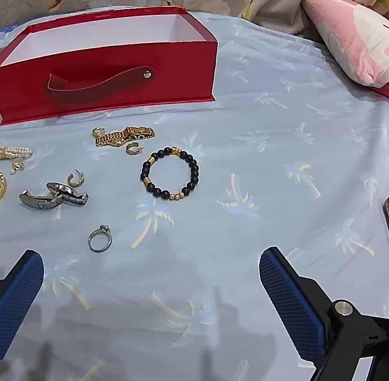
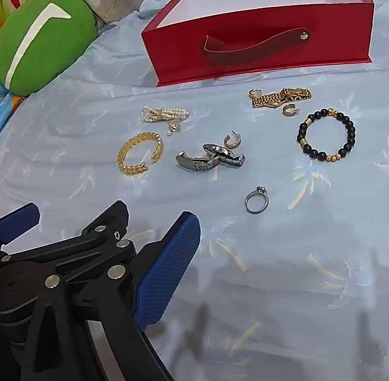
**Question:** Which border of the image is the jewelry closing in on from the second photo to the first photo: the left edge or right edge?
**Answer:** Left edge.

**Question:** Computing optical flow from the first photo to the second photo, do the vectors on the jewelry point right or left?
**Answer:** Right.

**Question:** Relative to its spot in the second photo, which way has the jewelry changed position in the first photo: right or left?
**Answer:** Left.

